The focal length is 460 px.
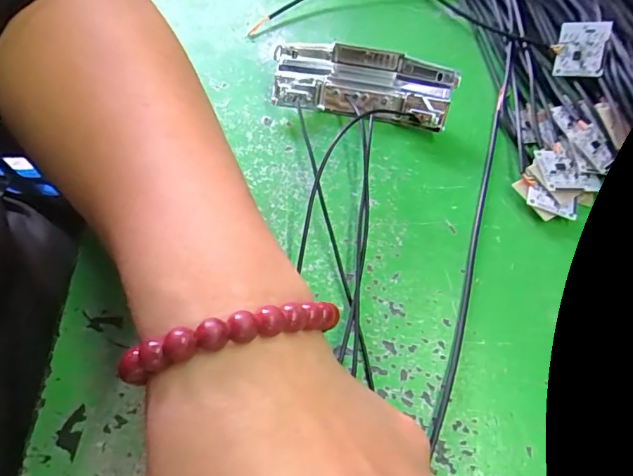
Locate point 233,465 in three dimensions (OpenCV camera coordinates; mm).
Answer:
(-19, 52, 106)

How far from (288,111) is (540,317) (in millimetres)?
168

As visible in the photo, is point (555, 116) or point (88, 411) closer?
point (88, 411)

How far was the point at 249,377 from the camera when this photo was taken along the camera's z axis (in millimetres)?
113

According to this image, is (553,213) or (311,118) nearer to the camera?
(553,213)

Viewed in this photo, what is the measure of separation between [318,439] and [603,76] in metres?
0.258

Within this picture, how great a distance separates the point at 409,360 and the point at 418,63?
0.524 ft

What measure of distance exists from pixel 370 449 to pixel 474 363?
0.302 feet

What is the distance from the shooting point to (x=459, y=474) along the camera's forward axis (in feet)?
0.592

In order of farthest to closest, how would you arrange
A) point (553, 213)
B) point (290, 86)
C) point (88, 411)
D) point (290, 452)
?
point (290, 86) → point (553, 213) → point (88, 411) → point (290, 452)

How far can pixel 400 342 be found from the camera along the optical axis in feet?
0.670

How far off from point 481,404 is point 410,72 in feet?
0.576

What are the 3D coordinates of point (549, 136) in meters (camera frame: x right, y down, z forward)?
(0.129, -0.056, 0.256)

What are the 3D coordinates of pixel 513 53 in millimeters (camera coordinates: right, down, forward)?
(119, -111, 281)

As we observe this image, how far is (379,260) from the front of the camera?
223 mm

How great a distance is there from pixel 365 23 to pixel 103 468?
29.7 cm

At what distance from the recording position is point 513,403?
19.3 centimetres

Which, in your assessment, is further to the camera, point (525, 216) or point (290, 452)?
point (525, 216)

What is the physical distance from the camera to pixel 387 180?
24.4 cm

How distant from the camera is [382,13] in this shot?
0.315m

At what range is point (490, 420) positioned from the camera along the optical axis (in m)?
0.189

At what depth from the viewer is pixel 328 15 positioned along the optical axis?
0.309m

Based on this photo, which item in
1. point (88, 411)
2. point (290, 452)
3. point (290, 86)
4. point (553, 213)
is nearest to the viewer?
point (290, 452)
